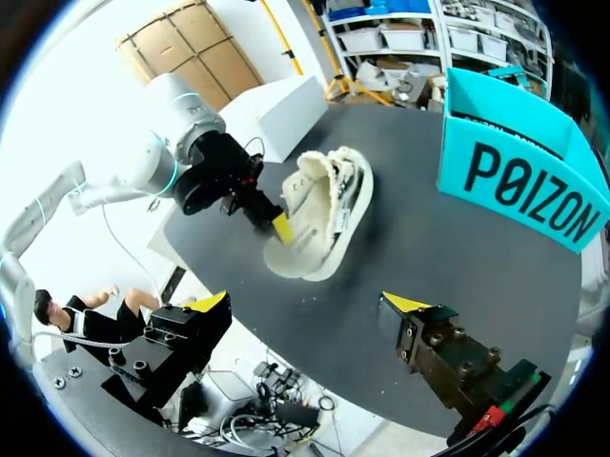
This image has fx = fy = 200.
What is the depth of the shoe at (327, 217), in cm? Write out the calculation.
True size ≈ 12.4 cm
Edge pixels: (282, 196), (354, 230)
Size in pixels = √((354 − 282)² + (230 − 196)²) = 80 px
Distance from the camera = focal length × true size / size in pixels = 200 × 12.4 / 80 = 31.0 cm
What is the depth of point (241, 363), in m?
0.900
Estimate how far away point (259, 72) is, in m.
1.427
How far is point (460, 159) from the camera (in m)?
0.223
